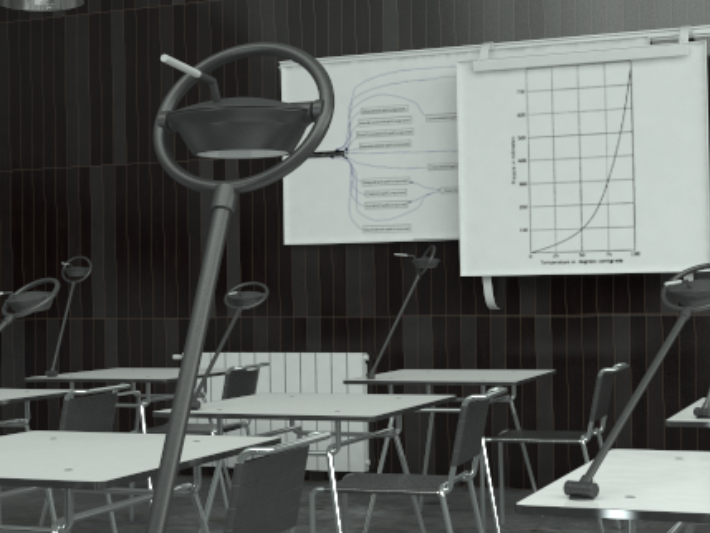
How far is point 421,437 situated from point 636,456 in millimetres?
4611

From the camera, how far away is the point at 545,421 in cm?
744

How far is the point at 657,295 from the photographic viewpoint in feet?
23.8

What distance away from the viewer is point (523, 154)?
7270 mm

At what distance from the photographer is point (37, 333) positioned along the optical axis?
8408mm

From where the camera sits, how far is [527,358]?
7.47 m

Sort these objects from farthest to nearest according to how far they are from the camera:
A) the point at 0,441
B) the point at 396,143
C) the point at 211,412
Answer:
the point at 396,143 → the point at 211,412 → the point at 0,441

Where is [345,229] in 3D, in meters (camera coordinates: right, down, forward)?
(-0.06, -0.20, 7.76)

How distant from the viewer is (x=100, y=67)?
832cm

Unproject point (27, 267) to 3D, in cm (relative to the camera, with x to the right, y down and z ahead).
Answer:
(-191, 0, 843)

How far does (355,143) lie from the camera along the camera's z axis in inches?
305

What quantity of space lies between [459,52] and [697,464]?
193 inches

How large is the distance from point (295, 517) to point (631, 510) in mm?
1094

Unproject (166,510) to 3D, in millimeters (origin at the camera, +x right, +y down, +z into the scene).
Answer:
(-130, 168, 1000)

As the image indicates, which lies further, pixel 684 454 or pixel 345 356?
pixel 345 356

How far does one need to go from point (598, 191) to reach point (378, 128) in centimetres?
124

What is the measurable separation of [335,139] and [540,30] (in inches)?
46.9

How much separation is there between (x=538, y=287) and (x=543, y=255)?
0.93 ft

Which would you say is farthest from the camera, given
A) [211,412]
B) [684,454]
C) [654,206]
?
[654,206]

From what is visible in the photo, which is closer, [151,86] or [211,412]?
[211,412]

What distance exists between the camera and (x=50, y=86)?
8.42 meters

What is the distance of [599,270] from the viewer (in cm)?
714

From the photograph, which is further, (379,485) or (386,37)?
(386,37)
